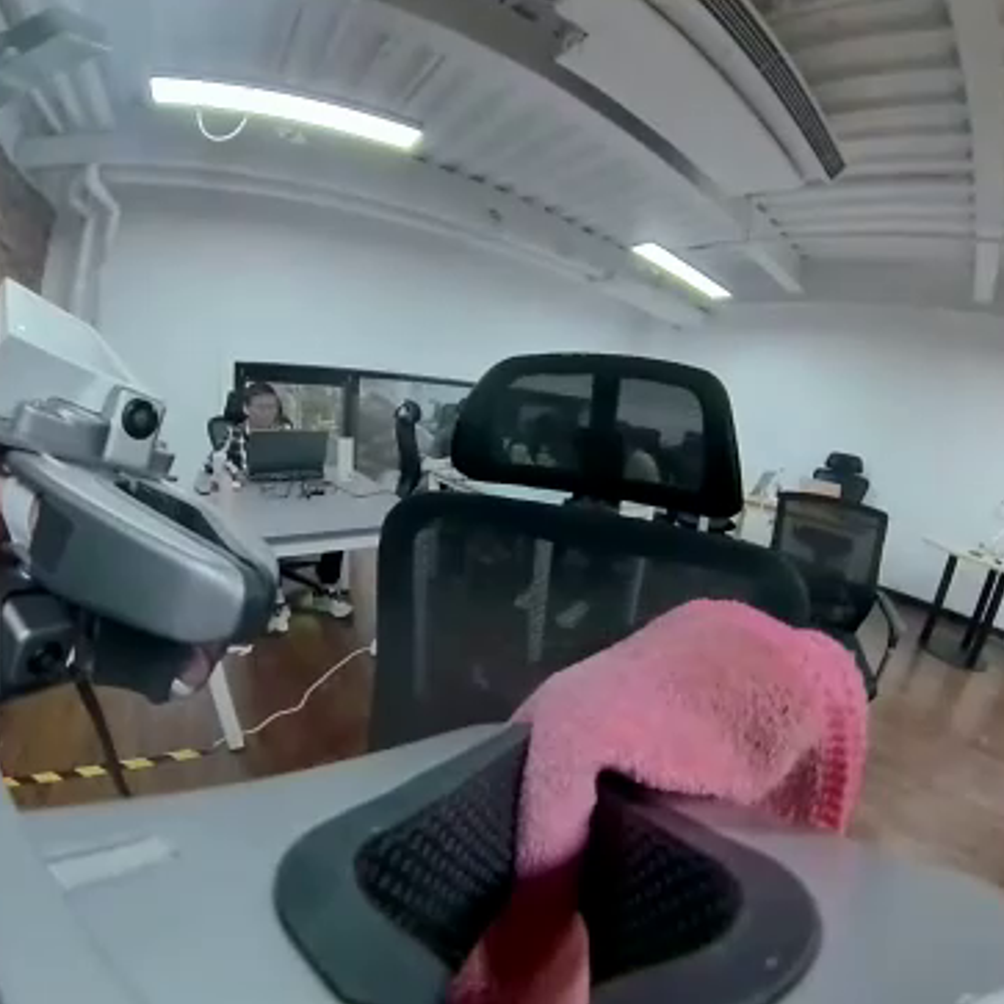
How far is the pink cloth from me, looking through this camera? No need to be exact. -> 4 inches
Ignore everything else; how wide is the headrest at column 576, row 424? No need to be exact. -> 6 inches
